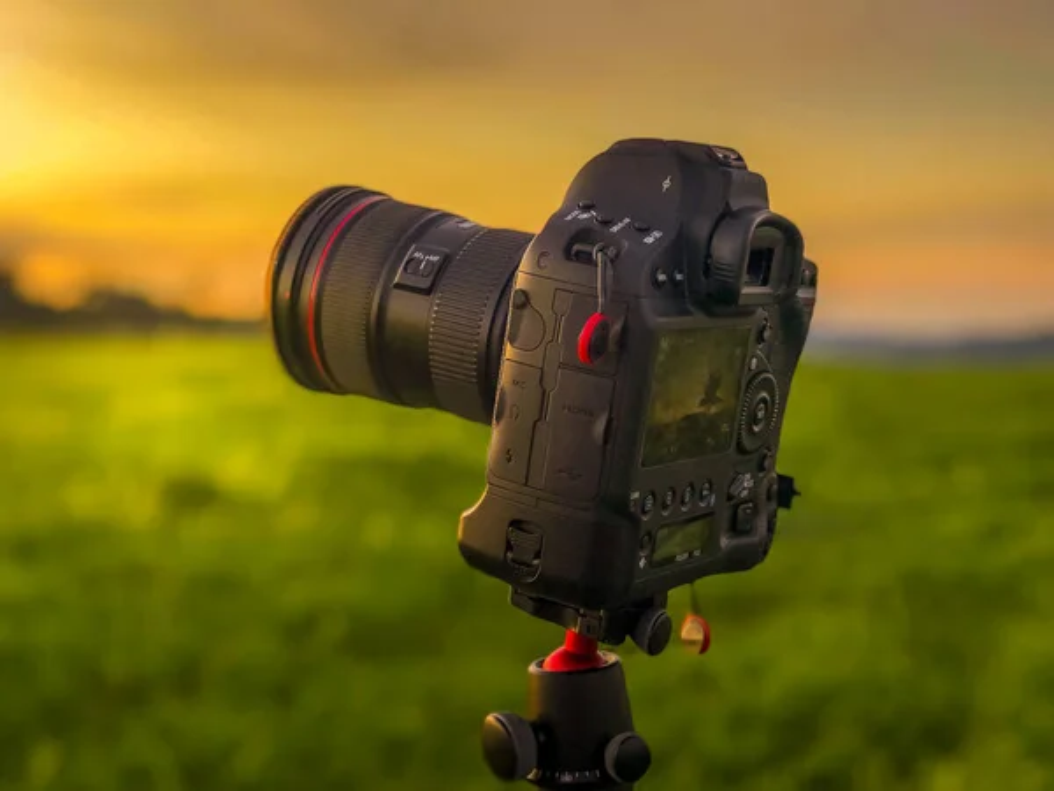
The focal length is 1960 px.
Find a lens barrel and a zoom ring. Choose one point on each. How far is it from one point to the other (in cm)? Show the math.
Lens barrel: at (392, 299), depth ≈ 79.0 cm
Zoom ring: at (359, 294), depth ≈ 80.0 cm
Gap in the image plane ≈ 1.5 cm
Depth gap = 80.0 - 79.0 = 1.0 cm
Distance = √(gap in the image plane² + depth gap²) = √(1.5² + 1.0²) = 1.8 cm
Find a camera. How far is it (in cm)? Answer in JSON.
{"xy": [577, 366], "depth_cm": 69.0}
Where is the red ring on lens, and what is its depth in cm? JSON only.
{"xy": [318, 280], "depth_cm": 81.1}
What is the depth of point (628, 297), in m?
0.683
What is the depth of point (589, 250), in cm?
69.4
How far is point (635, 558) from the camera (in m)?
0.692
